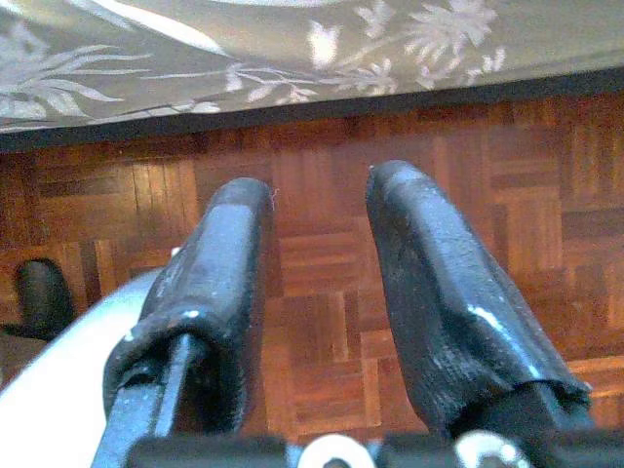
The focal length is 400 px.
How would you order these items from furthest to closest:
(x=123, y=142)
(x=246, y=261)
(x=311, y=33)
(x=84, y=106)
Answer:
(x=123, y=142)
(x=84, y=106)
(x=311, y=33)
(x=246, y=261)

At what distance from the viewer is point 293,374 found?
716mm

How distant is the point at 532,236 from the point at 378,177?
0.738 metres

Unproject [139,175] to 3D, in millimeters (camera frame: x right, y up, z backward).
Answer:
(-288, 93, -662)

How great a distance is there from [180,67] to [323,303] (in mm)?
474

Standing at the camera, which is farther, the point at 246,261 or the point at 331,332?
the point at 331,332

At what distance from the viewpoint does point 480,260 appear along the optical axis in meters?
0.060

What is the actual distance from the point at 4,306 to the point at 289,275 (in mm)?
495

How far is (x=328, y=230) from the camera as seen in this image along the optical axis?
0.688 meters

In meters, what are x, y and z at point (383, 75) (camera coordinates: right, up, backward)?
(0.078, 0.164, -0.412)

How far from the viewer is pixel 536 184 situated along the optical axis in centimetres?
69.8

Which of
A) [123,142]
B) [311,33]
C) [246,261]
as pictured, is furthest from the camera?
[123,142]

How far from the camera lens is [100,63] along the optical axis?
0.319 m

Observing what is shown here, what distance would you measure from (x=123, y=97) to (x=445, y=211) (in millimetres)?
394

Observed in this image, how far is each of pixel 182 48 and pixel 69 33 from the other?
7.8cm

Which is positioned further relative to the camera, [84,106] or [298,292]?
[298,292]

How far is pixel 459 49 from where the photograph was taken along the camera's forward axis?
39.3 centimetres

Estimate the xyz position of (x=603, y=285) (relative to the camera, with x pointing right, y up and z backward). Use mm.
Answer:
(554, -103, -730)

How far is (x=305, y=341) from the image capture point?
2.328ft

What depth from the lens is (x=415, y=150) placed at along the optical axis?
0.676m

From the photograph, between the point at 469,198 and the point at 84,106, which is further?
the point at 469,198

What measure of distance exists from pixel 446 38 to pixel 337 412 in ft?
2.092

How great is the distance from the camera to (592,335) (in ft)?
2.439
